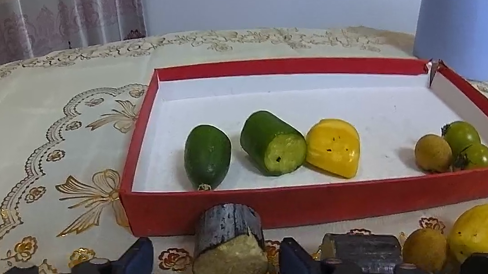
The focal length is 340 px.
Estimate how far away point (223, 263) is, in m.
0.146
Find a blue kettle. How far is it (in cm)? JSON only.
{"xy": [463, 9], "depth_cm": 35.3}
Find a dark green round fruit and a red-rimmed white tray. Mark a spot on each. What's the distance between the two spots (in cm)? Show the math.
Dark green round fruit: at (208, 147), depth ~ 21.0 cm
Red-rimmed white tray: at (388, 100), depth ~ 31.2 cm
Offset in the image plane ~ 19.1 cm
Depth offset = 31.2 - 21.0 = 10.2 cm
Total distance = sqrt(offset in the image plane**2 + depth offset**2) = sqrt(19.1**2 + 10.2**2) = 21.7 cm
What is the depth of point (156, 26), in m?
1.246
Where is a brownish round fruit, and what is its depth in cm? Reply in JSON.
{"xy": [433, 153], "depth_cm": 20.9}
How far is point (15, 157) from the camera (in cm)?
27.1
